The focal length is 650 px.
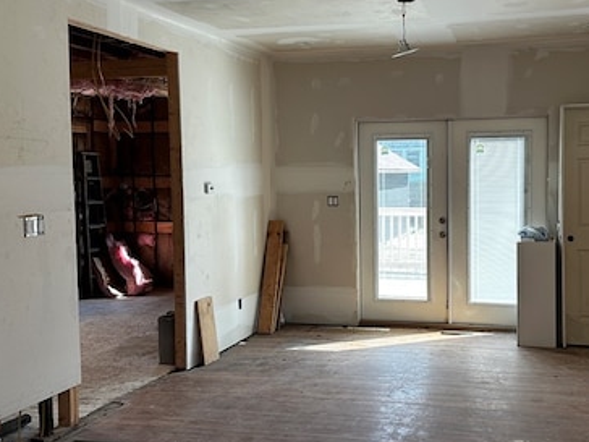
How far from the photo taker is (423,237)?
6083mm

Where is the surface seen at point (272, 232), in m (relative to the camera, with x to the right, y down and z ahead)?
(-0.20, 0.11, 6.45)

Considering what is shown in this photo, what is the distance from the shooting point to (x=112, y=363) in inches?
214

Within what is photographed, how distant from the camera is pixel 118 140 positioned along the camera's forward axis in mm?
9451

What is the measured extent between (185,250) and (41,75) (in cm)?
174

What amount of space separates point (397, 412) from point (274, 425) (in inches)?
29.7

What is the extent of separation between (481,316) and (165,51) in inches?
140

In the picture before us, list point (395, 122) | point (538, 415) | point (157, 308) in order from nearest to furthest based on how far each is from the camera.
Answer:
point (538, 415) < point (395, 122) < point (157, 308)

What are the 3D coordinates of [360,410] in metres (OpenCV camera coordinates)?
(0.41, 1.18, 4.02)

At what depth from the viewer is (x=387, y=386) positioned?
4.46 meters

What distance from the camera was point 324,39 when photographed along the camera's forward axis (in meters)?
5.57

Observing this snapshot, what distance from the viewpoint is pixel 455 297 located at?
5.99 m

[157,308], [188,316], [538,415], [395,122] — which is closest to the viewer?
[538,415]

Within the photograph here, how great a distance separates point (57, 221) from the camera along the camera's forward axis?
12.6 feet

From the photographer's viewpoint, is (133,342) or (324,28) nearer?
(324,28)

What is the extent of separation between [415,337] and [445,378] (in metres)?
1.23

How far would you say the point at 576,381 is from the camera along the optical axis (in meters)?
4.33

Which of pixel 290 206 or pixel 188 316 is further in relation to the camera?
pixel 290 206

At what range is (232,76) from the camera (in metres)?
5.73

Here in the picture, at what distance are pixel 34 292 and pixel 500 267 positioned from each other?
3.90 metres

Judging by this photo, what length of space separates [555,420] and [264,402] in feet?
6.00

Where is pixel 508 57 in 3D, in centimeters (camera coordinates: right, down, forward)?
(192, -147, 560)
